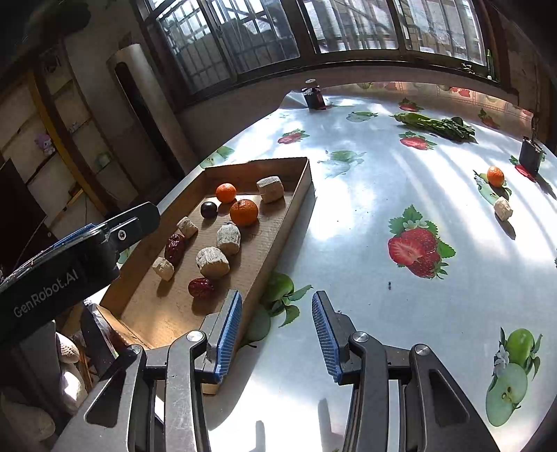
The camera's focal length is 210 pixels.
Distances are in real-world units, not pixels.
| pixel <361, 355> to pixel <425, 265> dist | 144 mm |
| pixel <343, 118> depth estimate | 452 mm |
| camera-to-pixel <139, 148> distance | 1499 mm |
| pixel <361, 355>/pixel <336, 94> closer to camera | pixel <361, 355> |
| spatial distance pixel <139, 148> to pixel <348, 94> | 1773 mm |
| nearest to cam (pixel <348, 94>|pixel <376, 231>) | pixel <376, 231> |
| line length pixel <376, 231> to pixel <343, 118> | 390 mm |
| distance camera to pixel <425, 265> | 162 mm |
